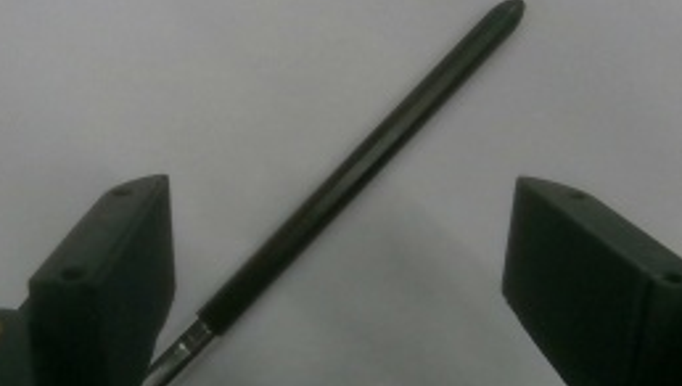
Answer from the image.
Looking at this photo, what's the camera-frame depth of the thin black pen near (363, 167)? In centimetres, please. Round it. 14 cm.
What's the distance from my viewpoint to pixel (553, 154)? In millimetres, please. 146 mm.
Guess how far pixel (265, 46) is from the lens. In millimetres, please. 138 mm.
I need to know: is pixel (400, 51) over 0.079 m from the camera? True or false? True.
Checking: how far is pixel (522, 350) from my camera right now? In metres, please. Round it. 0.14 m.
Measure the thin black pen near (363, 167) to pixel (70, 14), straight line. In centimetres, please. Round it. 8 cm.
